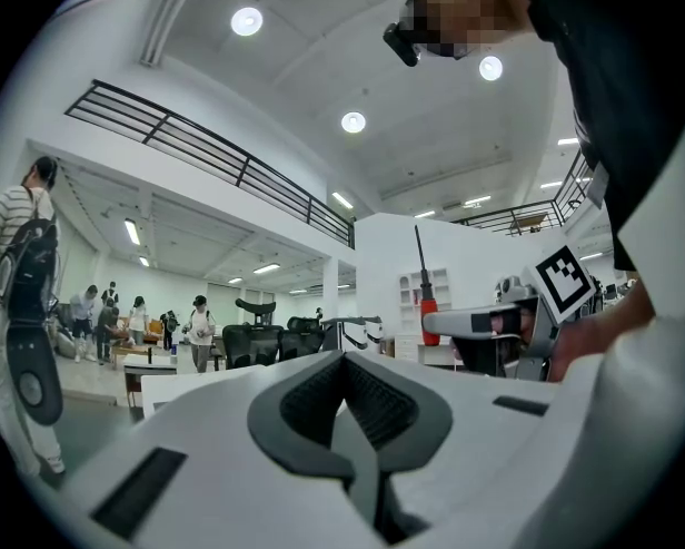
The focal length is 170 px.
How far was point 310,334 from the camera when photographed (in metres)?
1.69

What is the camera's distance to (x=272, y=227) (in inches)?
96.43

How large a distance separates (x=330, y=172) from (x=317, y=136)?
989 mm

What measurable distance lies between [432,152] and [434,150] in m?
0.07

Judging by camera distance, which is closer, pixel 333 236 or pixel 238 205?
pixel 238 205

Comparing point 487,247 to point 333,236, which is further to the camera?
point 333,236

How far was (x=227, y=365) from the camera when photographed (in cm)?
110.9

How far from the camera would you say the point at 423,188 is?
541.5cm

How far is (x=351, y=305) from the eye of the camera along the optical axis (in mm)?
5781

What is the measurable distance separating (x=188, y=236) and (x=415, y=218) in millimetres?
4857

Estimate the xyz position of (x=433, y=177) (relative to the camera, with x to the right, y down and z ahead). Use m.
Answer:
(3.157, -3.364, 4.913)

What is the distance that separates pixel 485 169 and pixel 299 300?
8404mm

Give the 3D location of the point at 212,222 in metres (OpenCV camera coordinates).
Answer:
(-2.175, -0.868, 2.333)

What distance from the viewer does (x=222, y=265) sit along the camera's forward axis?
4088 millimetres

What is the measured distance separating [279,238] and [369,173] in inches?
157.48

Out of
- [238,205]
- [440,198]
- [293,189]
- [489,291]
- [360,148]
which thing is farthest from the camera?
[440,198]

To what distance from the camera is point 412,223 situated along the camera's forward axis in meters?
3.48

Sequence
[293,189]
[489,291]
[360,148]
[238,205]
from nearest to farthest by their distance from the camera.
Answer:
[238,205] → [489,291] → [293,189] → [360,148]

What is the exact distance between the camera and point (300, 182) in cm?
341.4

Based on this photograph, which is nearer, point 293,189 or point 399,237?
point 293,189

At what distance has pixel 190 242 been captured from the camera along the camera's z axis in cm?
287.4

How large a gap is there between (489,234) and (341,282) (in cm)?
430.3

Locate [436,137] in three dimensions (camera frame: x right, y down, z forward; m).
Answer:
(2.586, -3.757, 3.448)
